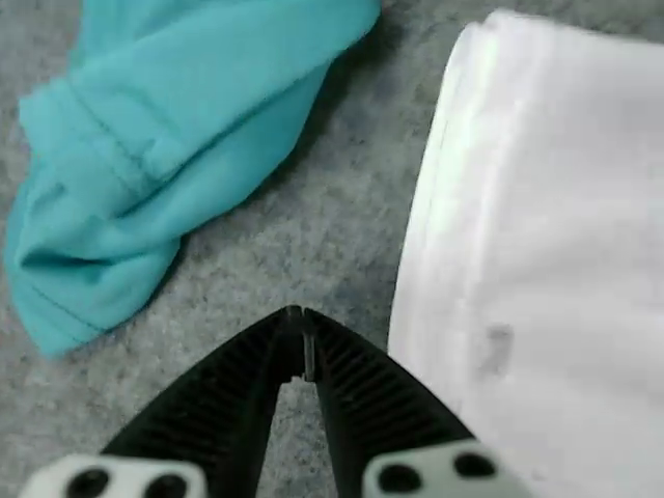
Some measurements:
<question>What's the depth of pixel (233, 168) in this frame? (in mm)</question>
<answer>130 mm</answer>
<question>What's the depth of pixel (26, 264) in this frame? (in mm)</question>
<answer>130 mm</answer>
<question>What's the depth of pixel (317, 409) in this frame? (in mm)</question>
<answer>151 mm</answer>
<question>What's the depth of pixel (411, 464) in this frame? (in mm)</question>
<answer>75 mm</answer>
